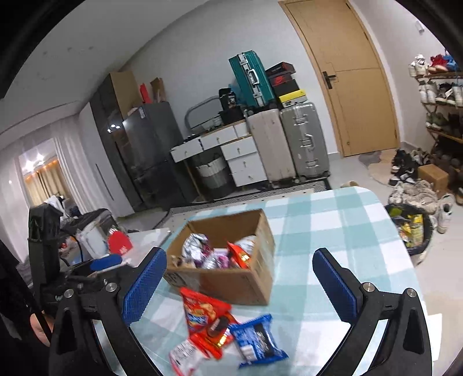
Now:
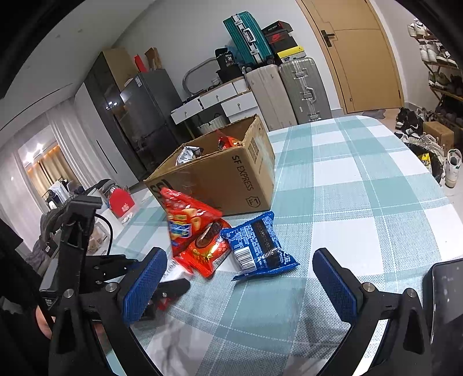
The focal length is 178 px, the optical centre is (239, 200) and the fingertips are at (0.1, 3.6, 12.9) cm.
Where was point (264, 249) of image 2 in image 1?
[263, 347]
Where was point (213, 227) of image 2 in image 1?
[222, 321]
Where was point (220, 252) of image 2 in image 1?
[228, 342]
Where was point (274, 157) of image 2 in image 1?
[273, 244]
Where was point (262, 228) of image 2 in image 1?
[262, 331]
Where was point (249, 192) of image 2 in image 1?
[252, 295]
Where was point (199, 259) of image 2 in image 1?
[211, 344]
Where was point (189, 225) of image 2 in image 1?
[203, 318]
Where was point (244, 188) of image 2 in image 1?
[248, 292]
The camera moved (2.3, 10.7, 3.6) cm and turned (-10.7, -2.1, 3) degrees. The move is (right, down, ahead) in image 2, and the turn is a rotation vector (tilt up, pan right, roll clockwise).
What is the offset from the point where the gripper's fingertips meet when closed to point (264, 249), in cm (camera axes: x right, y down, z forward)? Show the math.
Match in image 1: (263, 347)
Lens distortion: too large to triangulate
Depth by eye: about 16.1 cm
Right of the camera: about 2.4 cm
Down from the camera: about 4.6 cm
Offset = (right, down, depth) - fingertips = (2.4, 4.6, 16.1) - (0.1, 3.6, 12.9) = (2.3, 1.0, 3.2) cm
Between the fingers? no
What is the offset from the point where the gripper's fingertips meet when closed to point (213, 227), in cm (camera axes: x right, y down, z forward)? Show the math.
Match in image 1: (222, 321)
Lens distortion: too large to triangulate
Depth by eye: about 22.1 cm
Right of the camera: about -3.2 cm
Down from the camera: about 3.5 cm
Offset = (right, down, depth) - fingertips = (-3.2, 3.5, 22.1) - (0.1, 3.6, 12.9) = (-3.3, -0.1, 9.2) cm
Between the fingers? no
